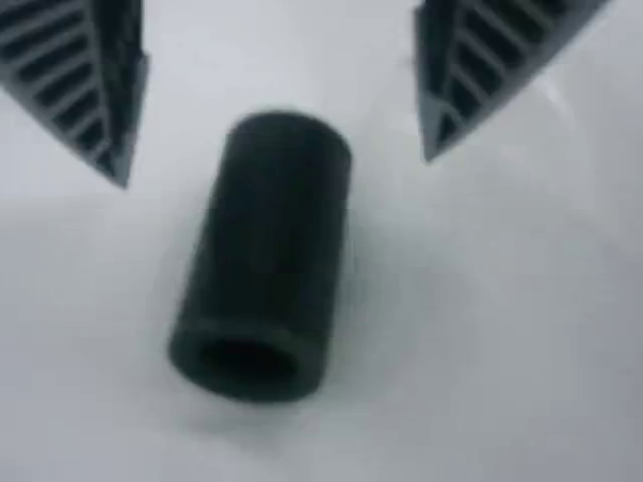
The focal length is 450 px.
Compute the depth of the black sleeve located at column 263, row 261 in camera coordinates. I need it in m. Roughly is fine.
Roughly 0.13 meters.

Taking depth into account, what's the distance between the black sleeve located at column 263, row 261 and the spot at column 133, row 129? I need it in m. Roughly is fine.
Roughly 0.05 meters.

Tell me how far it is between the spot at column 124, row 29 and the spot at column 42, row 69. I need it in m. Roughly is fine.
The distance is about 0.02 meters.

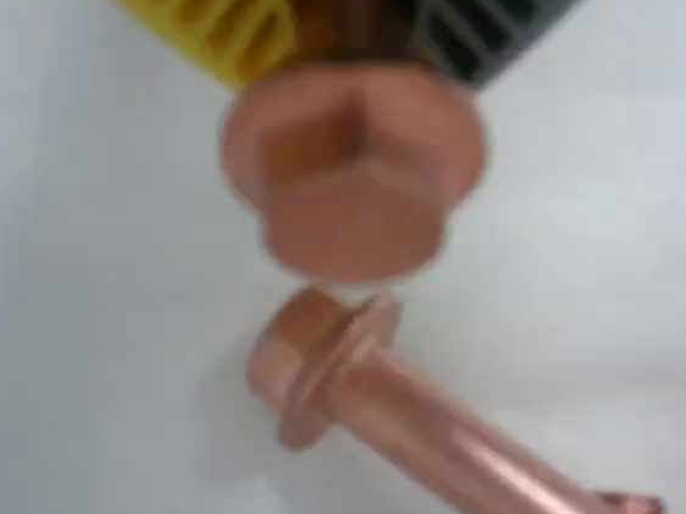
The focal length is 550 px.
Compute the depth of the spot at column 136, row 499 in camera coordinates. I need it in m. Roughly is fine.
Roughly 0.17 meters.

Taking depth into account, what's the distance between the spot at column 23, row 38 and the spot at column 114, row 493? I need it in m. Roughly is fine.
Roughly 0.14 meters.

Tell me how far it is between the spot at column 168, row 122 and the spot at column 668, row 492. I need it in m. Roughly is fine.
The distance is about 0.18 meters.

